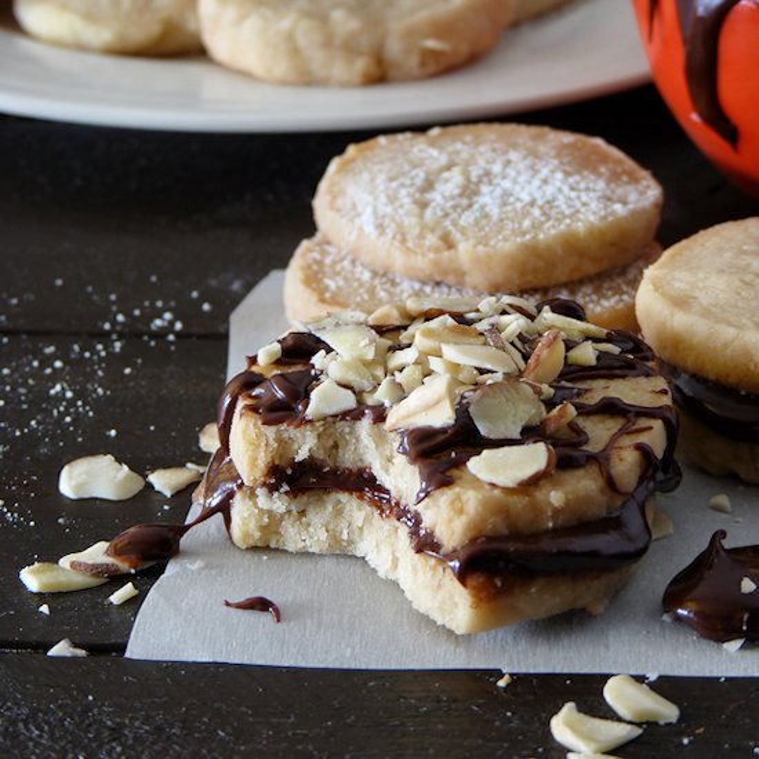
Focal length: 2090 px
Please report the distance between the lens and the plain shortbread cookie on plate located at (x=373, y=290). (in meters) 0.345m.
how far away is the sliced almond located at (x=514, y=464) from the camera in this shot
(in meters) 0.280m.
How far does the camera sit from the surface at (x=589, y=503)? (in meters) 0.281m.
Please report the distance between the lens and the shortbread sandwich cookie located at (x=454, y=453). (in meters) 0.285m.
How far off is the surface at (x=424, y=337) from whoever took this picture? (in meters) 0.300m.
